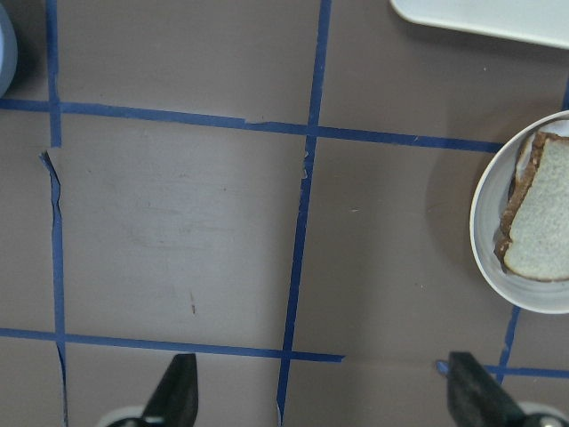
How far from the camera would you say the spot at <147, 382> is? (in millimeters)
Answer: 452 mm
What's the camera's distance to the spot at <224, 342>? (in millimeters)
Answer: 443 mm
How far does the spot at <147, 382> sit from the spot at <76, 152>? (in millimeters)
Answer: 255 mm
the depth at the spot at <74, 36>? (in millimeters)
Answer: 368 mm
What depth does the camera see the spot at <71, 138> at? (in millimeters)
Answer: 389 mm
